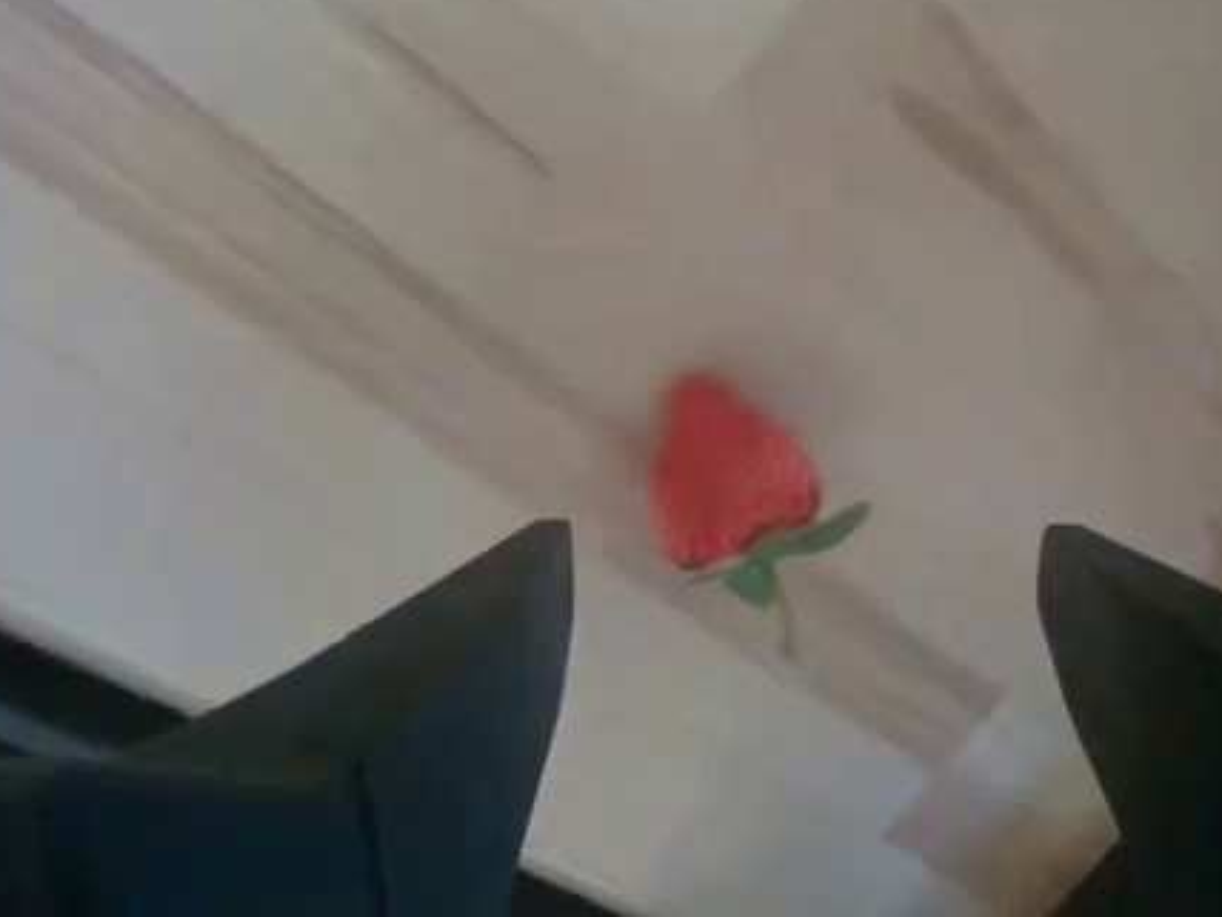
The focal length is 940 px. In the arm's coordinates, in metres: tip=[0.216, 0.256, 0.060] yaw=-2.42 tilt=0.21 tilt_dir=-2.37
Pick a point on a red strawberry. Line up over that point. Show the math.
Red strawberry: at (735, 484)
Spot straight below the gripper: (717, 376)
Offset right in the image ≈ 0.000 m
Offset up in the image ≈ -0.015 m
Image right, in the arm's axes = (cos(yaw), sin(yaw)) = (cos(-2.42), sin(-2.42)) = (-0.751, -0.661)
Image up, in the arm's axes = (-sin(yaw), cos(yaw)) = (0.661, -0.751)
Move = offset right × image right + offset up × image up = 0.000 × (-0.751, -0.661) + (-0.015) × (0.661, -0.751) = (-0.010, 0.011) m
Goal = tip + move = (0.216, 0.256) + (-0.010, 0.011) = (0.206, 0.267) m
Distance to move = √((-0.010)² + 0.011²) = 0.015 m
Lined up to begin with (within 0.02 m)? 0.015 < 0.02, so yes
